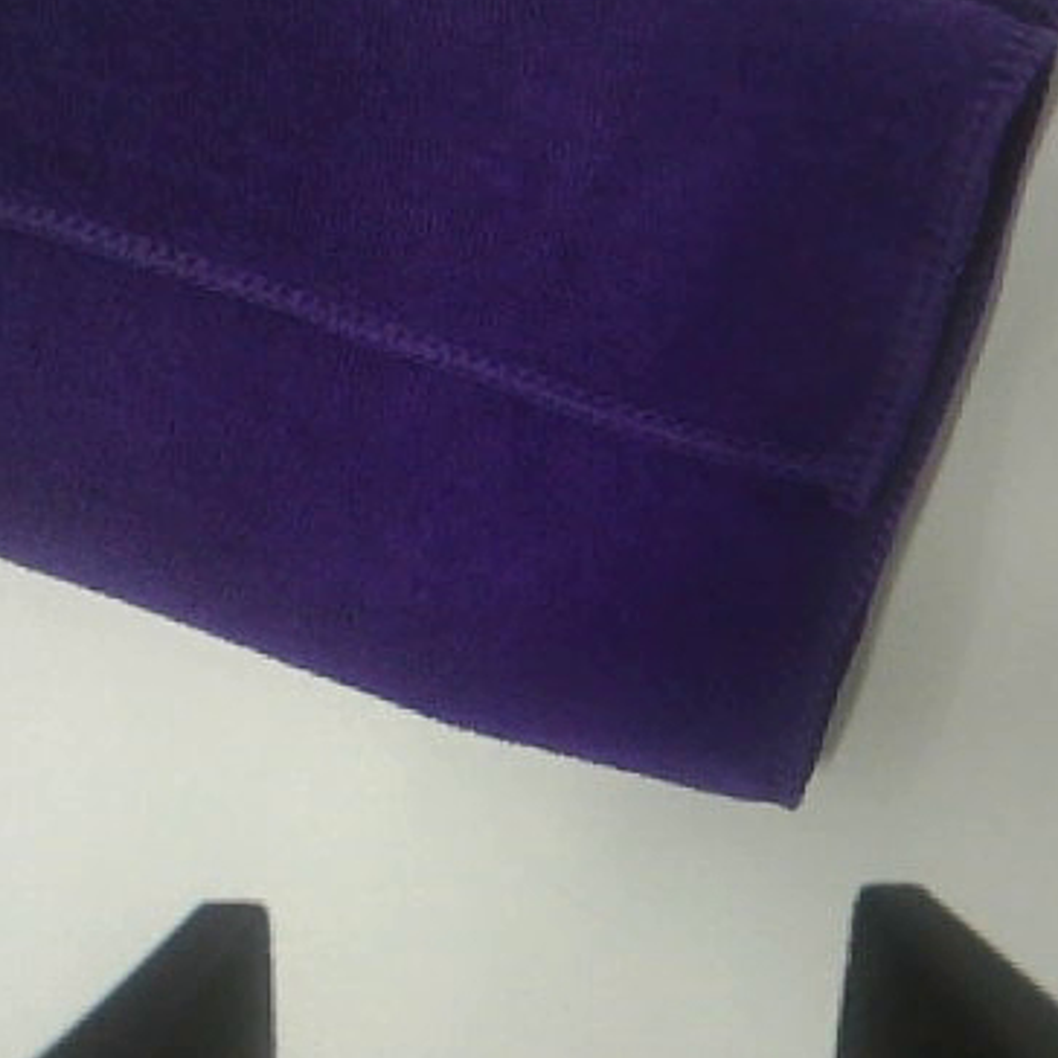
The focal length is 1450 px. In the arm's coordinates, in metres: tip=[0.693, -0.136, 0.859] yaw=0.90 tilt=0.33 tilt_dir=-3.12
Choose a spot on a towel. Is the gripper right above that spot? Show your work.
Towel: pixel (466, 341)
Spot straight below the gripper: (675, 757)
Error right in the image ≈ -0.032 m
Error up in the image ≈ 0.061 m
Image right, in the arm's axes = (cos(yaw), sin(yaw)) = (cos(0.90), sin(0.90)) = (0.622, 0.783)
Image up, in the arm's axes = (-sin(yaw), cos(yaw)) = (-0.783, 0.622)
Move = error right * image right + error up * image up = -0.032 * (0.622, 0.783) + 0.061 * (-0.783, 0.622) = (-0.068, 0.013) m
Goal = tip + move = (0.693, -0.136) + (-0.068, 0.013) = (0.625, -0.123) m
Length of the move = sqrt((-0.068)^2 + 0.013^2) = 0.069 m
Lined up (within 0.02 m)? 0.069 >= 0.02, so no
